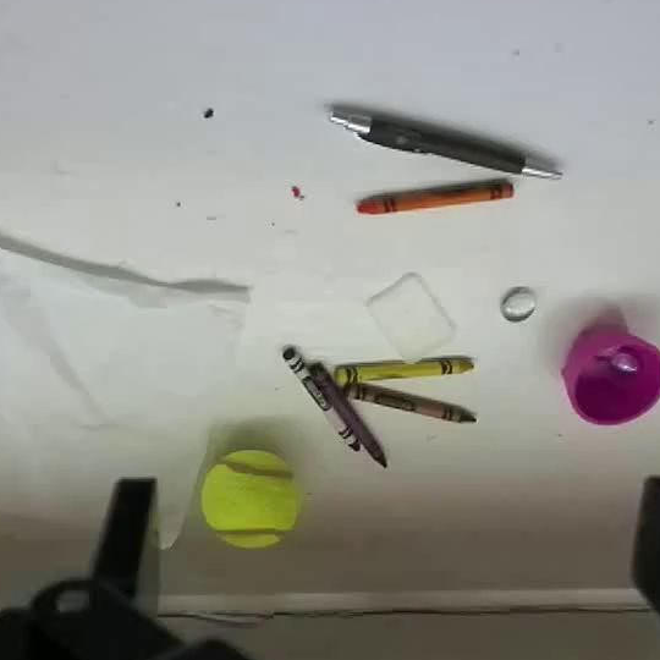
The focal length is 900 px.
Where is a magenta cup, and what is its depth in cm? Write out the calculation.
Location: (614, 368)
Endpoints: (567, 355), (655, 401)
Span in the image = √((655 − 567)² + (401 − 355)²) = 99 px
Actual span ≈ 5.9 cm
Depth = focal length × actual span / span in the image = 900 × 5.9 / 99 = 53.6 cm
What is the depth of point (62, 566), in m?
0.651
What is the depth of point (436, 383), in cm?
57.4
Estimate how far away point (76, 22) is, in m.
0.458
